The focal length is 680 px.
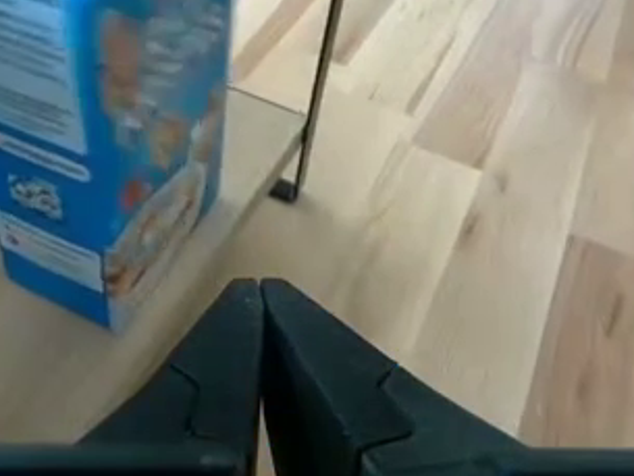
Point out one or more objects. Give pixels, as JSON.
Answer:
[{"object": "thin black post", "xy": [331, 13]}]

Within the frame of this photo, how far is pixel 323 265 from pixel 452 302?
5.5cm

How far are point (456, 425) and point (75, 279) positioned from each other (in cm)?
14.8

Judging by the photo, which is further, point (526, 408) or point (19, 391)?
point (526, 408)

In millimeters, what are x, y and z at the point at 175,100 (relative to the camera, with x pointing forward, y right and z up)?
(169, -37, 35)

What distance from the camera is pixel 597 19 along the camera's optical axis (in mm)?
470

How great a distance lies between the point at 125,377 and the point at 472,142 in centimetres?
23.6

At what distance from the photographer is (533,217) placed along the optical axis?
0.336 m

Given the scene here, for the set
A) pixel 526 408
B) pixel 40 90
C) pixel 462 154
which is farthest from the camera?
pixel 462 154

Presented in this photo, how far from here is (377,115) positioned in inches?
14.60

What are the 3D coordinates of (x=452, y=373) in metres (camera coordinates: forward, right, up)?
(0.273, 0.050, -0.051)

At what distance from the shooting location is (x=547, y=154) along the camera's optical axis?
36.9cm

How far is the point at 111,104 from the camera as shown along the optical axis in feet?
0.463

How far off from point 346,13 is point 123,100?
318 mm

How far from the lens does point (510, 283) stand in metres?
0.307

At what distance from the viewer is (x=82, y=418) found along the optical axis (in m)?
0.185

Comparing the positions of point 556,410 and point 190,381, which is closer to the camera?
point 190,381

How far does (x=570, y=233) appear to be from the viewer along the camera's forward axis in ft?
1.095
